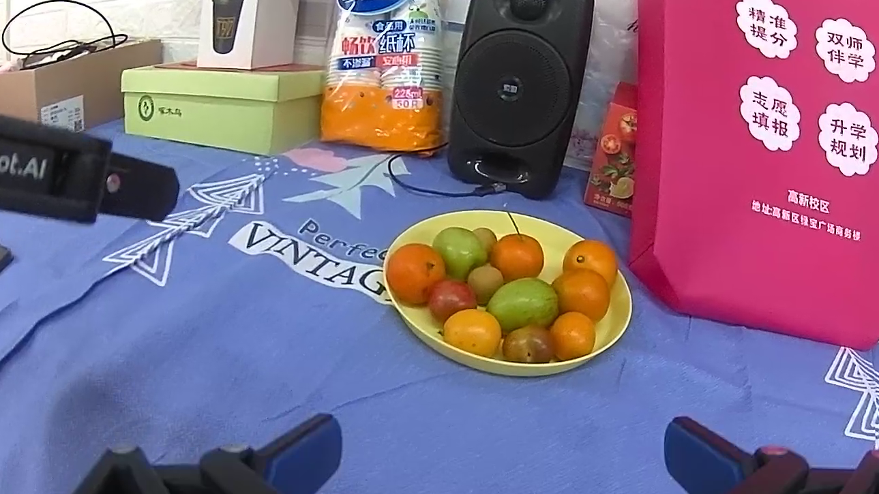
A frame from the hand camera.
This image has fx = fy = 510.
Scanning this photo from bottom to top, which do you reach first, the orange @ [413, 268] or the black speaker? The orange.
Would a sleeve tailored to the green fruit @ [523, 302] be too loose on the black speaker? No.
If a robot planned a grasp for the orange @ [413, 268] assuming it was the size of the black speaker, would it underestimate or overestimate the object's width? Overestimate.
